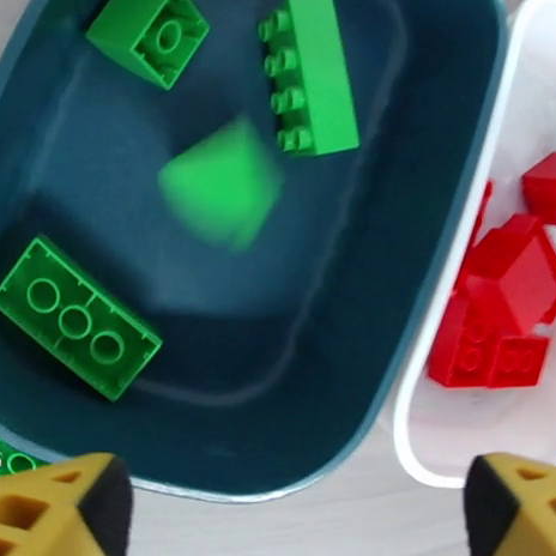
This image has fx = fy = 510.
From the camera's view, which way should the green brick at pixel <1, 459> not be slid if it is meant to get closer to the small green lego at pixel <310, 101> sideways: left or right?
Left.
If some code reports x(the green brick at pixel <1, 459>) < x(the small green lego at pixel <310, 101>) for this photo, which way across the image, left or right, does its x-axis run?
Right.
